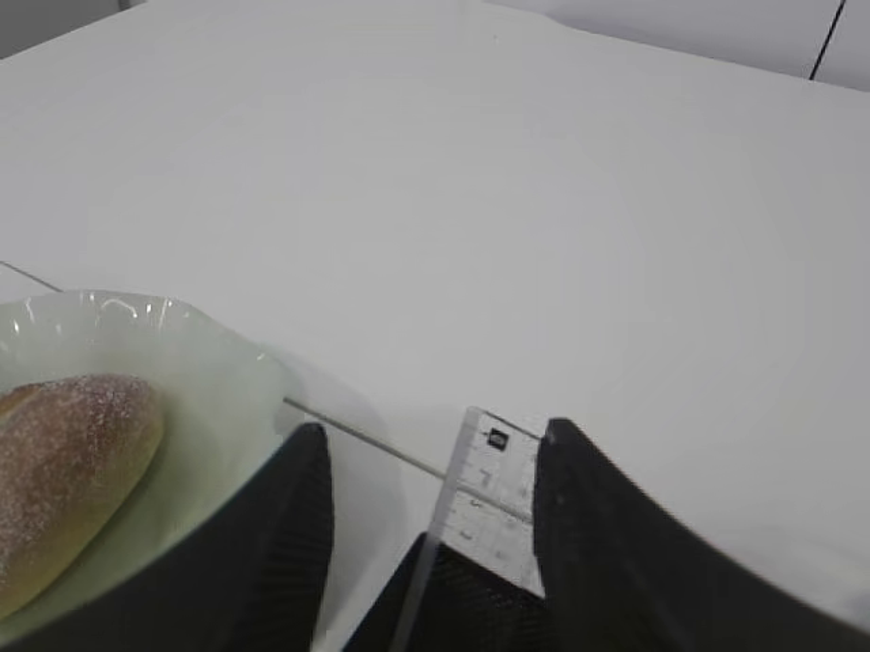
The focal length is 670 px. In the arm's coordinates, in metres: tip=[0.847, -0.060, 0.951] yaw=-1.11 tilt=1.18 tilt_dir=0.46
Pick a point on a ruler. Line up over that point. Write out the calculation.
Ruler: pixel (490, 495)
Going straight down, the gripper lands at: (423, 639)
Gap right in the picture ≈ 0.016 m
Gap up in the picture ≈ 0.017 m
Picture right, in the arm's axes = (cos(yaw), sin(yaw)) = (cos(-1.11), sin(-1.11)) = (0.445, -0.896)
Picture up, in the arm's axes = (-sin(yaw), cos(yaw)) = (0.896, 0.445)
Move = gap right × picture right + gap up × picture up = 0.016 × (0.445, -0.896) + 0.017 × (0.896, 0.445) = (0.022, -0.007) m
Goal = tip + move = (0.847, -0.060) + (0.022, -0.007) = (0.869, -0.067) m
Length of the move = √(0.022² + (-0.007)²) = 0.023 m
Already lined up (within 0.02 m)? 0.023 ≥ 0.02, so no
